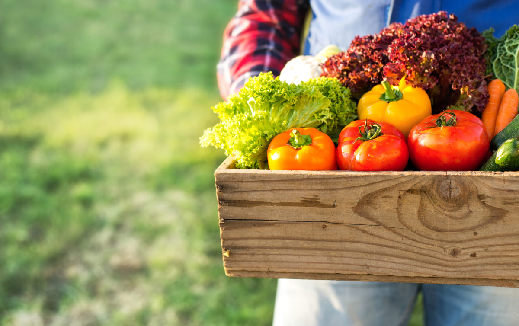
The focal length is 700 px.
### what depth is the yellow bell pepper at [395, 105] at
Use centimeters. Answer in JSON.
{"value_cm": 85.0}

### What's the camera depth reading for the leafy greens bunch at [420, 61] in centimeters? Answer in JSON.
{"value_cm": 85.0}

### Estimate depth: the green lettuce at [276, 114]. Use centimeters. Answer in JSON.
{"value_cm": 85.1}

### Answer this for the image: the surface at [389, 13] closer to the camera than the surface at [296, 260]? Answer in JSON.
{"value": false}

### I need the actual distance from the red tomato at [449, 142] to the yellow bell pepper at [395, 105], not the on-screen one. Use centimeters. Answer in JSON.
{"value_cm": 9.9}

### Let me know the depth of the orange bell pepper at [302, 150]. Use centimeters. Answer in JSON.
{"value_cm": 78.9}

### distance from camera to the red tomato at [449, 142] in centimeters? Answer in JSON.
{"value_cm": 77.5}

